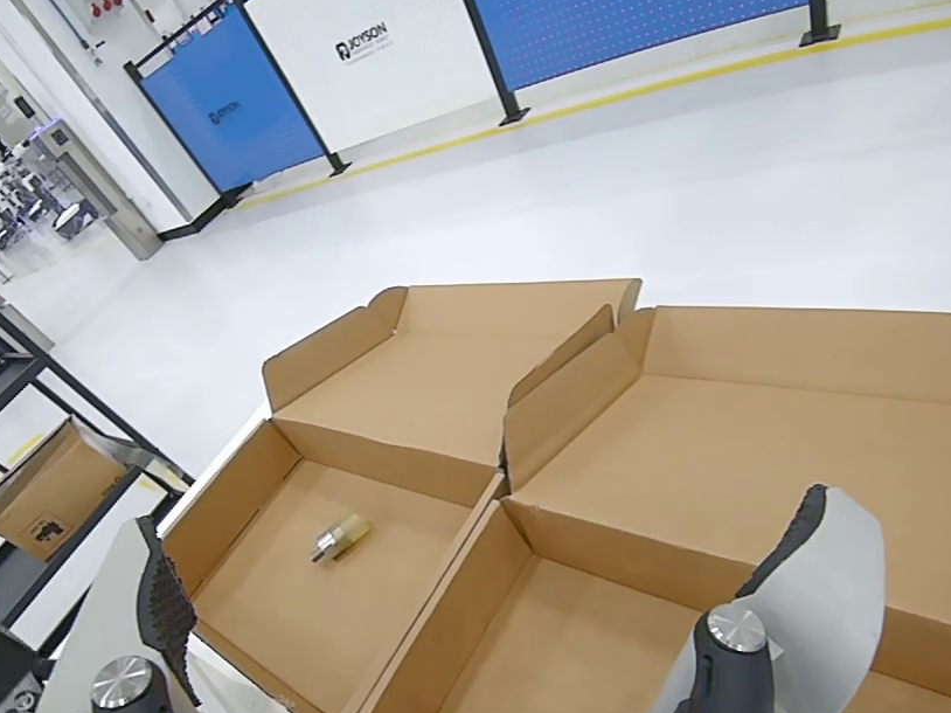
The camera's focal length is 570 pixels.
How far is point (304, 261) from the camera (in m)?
2.91
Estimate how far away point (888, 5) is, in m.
2.11
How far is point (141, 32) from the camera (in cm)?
331.5
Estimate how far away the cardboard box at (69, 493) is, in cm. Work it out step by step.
Actual span ≈ 20.4 cm
Opposite edges: (30, 453), (91, 515)
Span in pixels = √((91 - 30)² + (515 - 453)²) = 87 px
Depth = focal length × actual span / span in pixels = 570 × 20.4 / 87 = 133.7 cm
